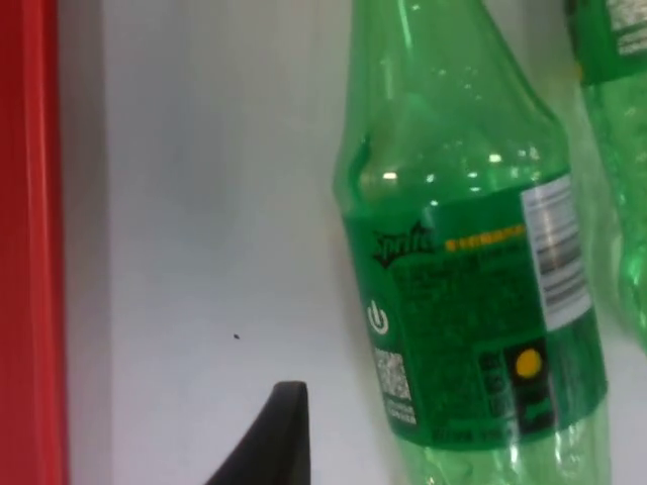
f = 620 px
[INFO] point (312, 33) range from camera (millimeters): 181
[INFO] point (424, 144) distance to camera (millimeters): 142
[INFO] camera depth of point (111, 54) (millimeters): 171
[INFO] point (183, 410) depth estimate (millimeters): 185
